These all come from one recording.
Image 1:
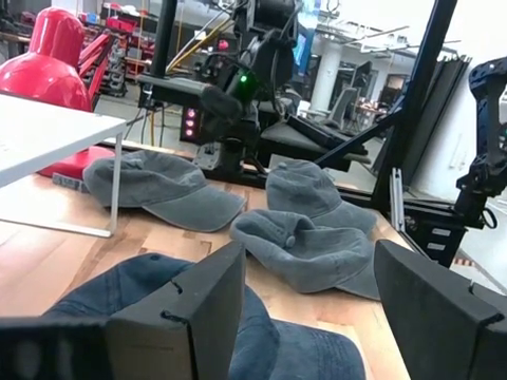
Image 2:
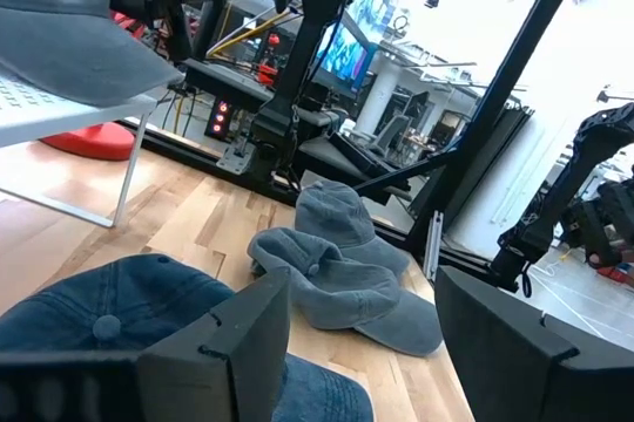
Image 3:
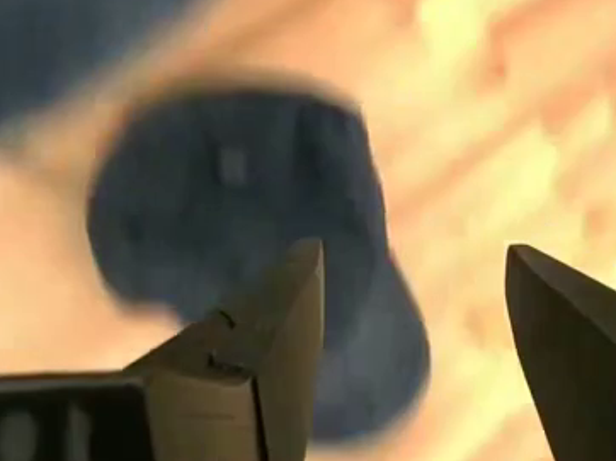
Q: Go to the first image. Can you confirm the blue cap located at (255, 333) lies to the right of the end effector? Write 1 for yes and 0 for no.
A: 0
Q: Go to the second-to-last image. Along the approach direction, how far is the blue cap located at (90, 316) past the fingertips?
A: For the fingertips to be even with the blue cap located at (90, 316), the arm must advance 0.126 m.
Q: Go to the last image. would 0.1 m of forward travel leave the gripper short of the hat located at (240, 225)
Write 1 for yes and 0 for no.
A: 1
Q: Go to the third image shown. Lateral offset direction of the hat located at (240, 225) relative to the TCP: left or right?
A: To center on the hat located at (240, 225), the arm must translate left.
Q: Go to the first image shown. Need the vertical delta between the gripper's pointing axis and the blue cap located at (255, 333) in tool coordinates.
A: The up/down move of the end effector in its own frame that lines it up with the blue cap located at (255, 333) is 0.142 m down.
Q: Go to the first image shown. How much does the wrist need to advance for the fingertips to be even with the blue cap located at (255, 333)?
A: Along where the gripper points, the separation between its tips and the blue cap located at (255, 333) is 0.122 m.
